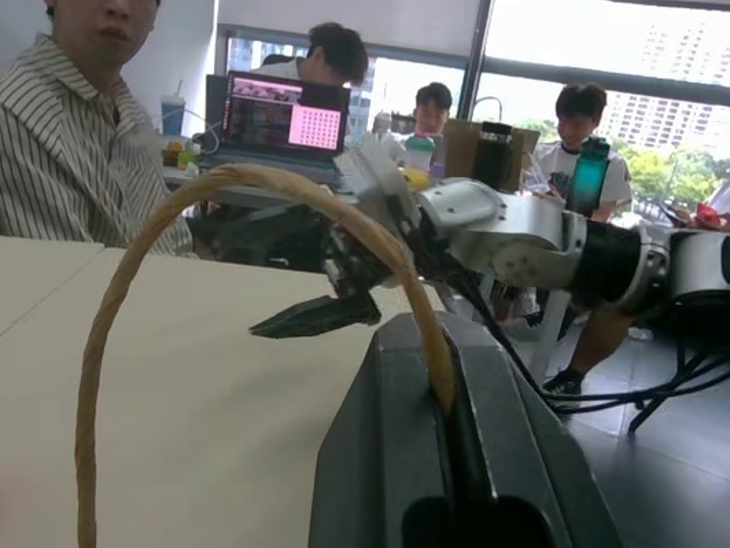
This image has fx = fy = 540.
<question>Tell me the depth offset from the spot at pixel x=85, y=275 to the spot at pixel x=110, y=89. Answer in cm.</question>
<answer>20.5</answer>
<question>What distance is the spot at pixel x=273, y=179 from the camera at, in cm?</question>
<answer>7.6</answer>
<question>Distance, the spot at pixel x=85, y=275 to the spot at pixel x=72, y=195, in cm?</question>
<answer>22.7</answer>
<question>Need the closer of the spot at pixel x=72, y=195 and the spot at pixel x=384, y=356 to the camera.</question>
<answer>spot at pixel x=384, y=356</answer>
<question>I'm trying to tell which is farther from the camera, the spot at pixel x=342, y=209 or the spot at pixel x=73, y=213.</question>
<answer>spot at pixel x=73, y=213</answer>
<question>Report the point-to-point distance between the spot at pixel x=273, y=179 and the spot at pixel x=73, y=213. Answer in cm.</question>
<answer>85.2</answer>
<question>How far apart are the spot at pixel x=110, y=89 and the spot at pixel x=342, y=209 in real space, point to point, in cm?</question>
<answer>92.7</answer>
